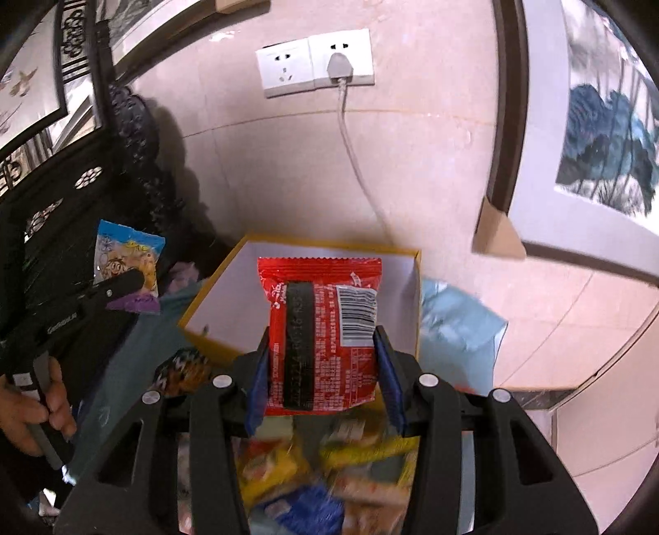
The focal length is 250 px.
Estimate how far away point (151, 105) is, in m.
0.368
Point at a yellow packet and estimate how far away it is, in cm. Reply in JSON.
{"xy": [335, 456], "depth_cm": 24.5}
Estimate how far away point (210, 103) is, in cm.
35.0
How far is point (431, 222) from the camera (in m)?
0.394
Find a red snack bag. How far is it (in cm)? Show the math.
Pixel: (323, 309)
Edges: (269, 336), (372, 336)
Size in the image = 372 - 269 = 103 px
True size ≈ 4.4 cm
Distance from the camera = focal length · true size / size in the image = 250 · 4.4 / 103 = 10.7 cm
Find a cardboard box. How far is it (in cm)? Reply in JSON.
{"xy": [227, 318], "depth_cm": 43.0}
